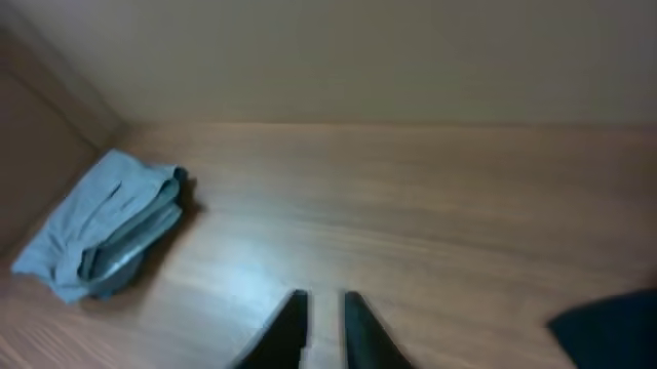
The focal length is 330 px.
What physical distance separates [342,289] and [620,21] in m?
0.464

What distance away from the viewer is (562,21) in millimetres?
395

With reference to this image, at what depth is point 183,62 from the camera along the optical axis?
0.676 meters

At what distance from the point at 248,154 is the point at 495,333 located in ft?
1.748

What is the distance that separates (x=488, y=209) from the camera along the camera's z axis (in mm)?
468

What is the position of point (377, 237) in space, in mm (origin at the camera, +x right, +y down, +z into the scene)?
(77, 80, 494)

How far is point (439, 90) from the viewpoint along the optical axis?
1.747 ft

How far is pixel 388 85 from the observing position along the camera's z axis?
0.557 metres

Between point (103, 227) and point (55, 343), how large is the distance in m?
0.203

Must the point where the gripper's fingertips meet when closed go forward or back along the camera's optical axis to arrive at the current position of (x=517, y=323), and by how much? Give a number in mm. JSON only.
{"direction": "forward", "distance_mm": 280}

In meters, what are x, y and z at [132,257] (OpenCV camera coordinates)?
(-0.322, 0.124, 0.553)

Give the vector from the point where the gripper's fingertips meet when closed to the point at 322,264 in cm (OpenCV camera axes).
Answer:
(-0.3, 8.6, 39.7)

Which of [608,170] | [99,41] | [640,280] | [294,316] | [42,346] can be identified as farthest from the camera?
[99,41]

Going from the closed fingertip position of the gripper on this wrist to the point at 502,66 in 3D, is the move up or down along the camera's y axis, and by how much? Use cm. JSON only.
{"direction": "up", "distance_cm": 20.0}

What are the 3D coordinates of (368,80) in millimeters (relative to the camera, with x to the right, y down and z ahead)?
(73, -175, 564)

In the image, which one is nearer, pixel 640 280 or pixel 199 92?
pixel 640 280

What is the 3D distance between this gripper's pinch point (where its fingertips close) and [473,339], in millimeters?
360

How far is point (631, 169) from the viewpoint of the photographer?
441 mm

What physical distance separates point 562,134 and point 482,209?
0.597 ft

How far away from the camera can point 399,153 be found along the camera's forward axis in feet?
1.901

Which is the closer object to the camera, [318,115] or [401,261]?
[401,261]

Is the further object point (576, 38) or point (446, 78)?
point (446, 78)

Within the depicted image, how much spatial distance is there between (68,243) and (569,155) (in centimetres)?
83.2

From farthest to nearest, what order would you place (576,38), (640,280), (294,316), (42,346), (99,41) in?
(99,41), (42,346), (576,38), (640,280), (294,316)

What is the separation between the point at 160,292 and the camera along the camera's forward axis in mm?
548

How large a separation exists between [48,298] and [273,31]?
63.8cm

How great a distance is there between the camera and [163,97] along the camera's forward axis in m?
0.804
